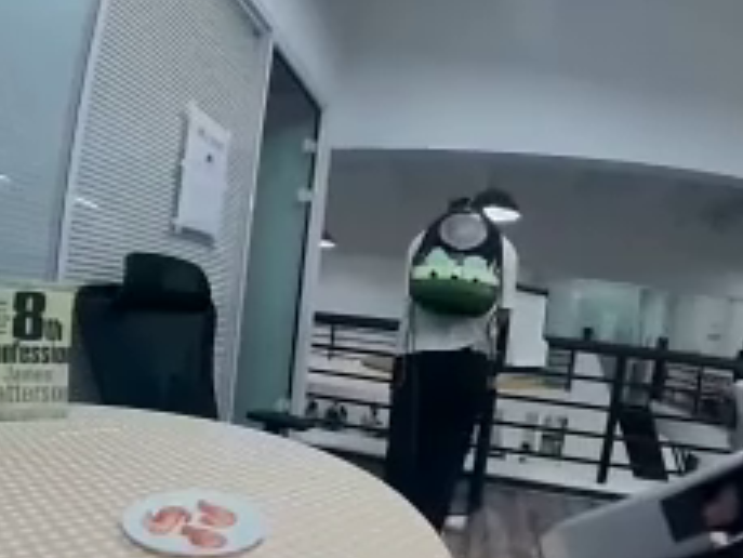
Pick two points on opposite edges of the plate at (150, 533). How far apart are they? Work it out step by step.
Physical span ≈ 14.6 cm
Edge pixels: (124, 525), (264, 525)
Span in the image = 264 − 124 = 140 px
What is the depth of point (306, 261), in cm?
311.6
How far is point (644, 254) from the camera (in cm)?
390.7
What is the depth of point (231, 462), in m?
0.736
